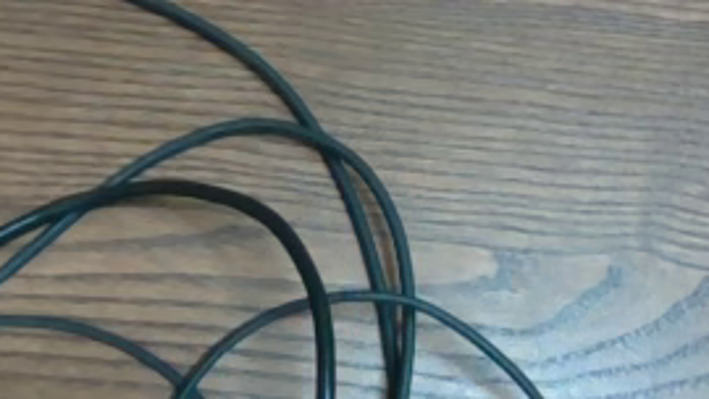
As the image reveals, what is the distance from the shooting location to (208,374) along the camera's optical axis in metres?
0.25

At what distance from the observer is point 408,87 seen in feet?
0.96

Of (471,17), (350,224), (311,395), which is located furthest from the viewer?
(471,17)

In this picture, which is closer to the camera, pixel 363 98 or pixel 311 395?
pixel 311 395

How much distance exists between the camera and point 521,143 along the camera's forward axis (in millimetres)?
290

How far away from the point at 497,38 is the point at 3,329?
188 millimetres

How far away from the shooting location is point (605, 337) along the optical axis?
270 mm

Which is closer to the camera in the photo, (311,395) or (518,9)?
(311,395)

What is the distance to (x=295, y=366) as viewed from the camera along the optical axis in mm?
254

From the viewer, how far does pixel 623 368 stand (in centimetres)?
26.7

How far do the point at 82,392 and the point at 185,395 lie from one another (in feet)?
0.10

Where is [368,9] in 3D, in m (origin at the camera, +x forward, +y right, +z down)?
(0.301, 0.004, -0.063)

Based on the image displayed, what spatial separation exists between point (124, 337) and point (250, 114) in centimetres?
8.4

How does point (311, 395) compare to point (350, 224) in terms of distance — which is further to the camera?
point (350, 224)

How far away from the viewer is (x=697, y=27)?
1.026 feet

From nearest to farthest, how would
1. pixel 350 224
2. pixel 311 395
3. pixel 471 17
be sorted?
pixel 311 395
pixel 350 224
pixel 471 17

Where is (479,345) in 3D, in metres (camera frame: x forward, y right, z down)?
(0.262, 0.037, 0.045)

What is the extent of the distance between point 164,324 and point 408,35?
0.13 m

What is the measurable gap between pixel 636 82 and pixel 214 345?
0.17 m

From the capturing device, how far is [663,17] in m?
0.31

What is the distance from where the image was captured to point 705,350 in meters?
0.27

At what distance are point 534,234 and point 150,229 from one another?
121mm

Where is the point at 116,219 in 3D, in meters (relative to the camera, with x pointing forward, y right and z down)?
(0.264, -0.075, 0.006)
